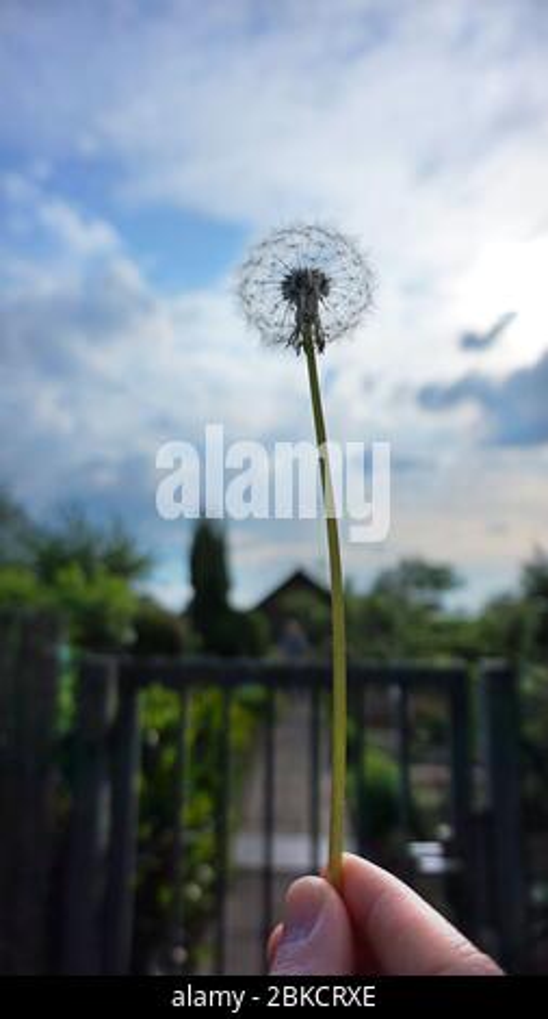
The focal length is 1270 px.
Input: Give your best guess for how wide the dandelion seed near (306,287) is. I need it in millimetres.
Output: About 43 mm, judging by the image.
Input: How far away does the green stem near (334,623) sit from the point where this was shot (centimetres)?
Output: It's about 38.9 cm away.
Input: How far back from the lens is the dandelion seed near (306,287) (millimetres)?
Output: About 404 mm from the camera.
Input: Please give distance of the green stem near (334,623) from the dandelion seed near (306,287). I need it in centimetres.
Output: Roughly 10.7 cm in a straight line.
